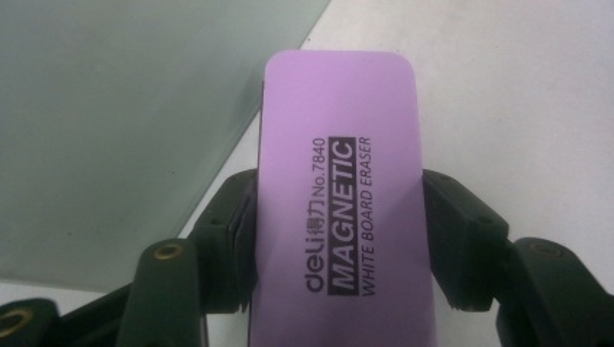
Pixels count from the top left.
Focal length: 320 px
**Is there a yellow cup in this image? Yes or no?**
no

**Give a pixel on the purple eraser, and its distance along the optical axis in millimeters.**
(341, 210), 81 mm

